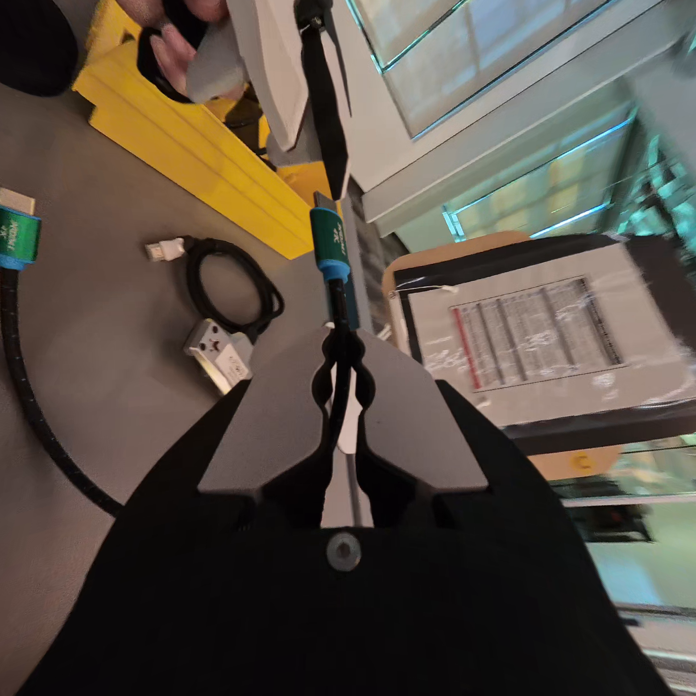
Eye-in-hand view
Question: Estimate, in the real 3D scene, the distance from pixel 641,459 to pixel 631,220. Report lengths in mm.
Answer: 2930

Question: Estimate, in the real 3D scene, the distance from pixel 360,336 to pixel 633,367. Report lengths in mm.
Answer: 399

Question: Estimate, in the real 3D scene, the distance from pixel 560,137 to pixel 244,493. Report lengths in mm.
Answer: 4019

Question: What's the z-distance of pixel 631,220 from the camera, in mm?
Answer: 3667

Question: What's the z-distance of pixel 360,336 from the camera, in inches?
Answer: 4.7

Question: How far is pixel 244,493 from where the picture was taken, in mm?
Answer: 63

